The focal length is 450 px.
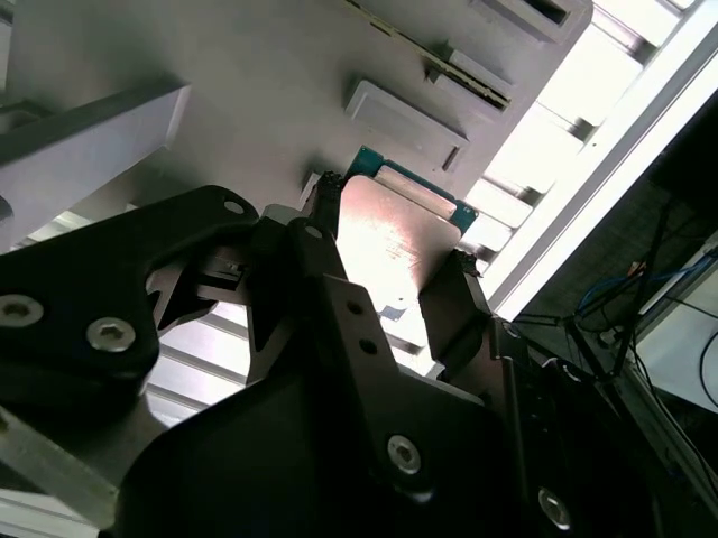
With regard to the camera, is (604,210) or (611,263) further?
(611,263)

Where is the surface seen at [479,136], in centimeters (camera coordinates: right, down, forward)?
(5.8, -6.2, 21.1)

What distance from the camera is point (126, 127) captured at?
0.527 ft

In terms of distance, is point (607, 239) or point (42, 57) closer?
point (42, 57)

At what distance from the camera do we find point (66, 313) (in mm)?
63

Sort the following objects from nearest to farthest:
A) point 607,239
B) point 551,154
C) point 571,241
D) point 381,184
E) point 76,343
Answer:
point 76,343 < point 381,184 < point 551,154 < point 571,241 < point 607,239

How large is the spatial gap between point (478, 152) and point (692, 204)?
3.846 ft

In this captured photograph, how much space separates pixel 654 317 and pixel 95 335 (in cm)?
136.3

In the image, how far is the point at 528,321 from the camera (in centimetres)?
120.0

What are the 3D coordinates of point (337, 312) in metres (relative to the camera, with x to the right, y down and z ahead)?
(-0.004, 0.008, 0.082)

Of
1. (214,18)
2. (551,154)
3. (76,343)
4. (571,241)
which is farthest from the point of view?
(571,241)

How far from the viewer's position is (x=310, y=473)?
0.062m

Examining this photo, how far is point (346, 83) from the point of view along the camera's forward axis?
0.659 ft

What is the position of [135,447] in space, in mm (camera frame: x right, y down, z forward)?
(-31, 25, 61)

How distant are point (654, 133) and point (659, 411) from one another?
1.056 m

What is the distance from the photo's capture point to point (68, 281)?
6.8 cm

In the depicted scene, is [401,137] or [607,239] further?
[607,239]

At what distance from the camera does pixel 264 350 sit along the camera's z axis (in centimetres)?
10.1

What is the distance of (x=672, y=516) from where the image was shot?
77mm

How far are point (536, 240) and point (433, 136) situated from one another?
91mm

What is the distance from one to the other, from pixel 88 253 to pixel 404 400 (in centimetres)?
5.8

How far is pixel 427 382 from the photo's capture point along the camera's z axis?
0.086 m

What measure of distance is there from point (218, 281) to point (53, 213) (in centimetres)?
7.2
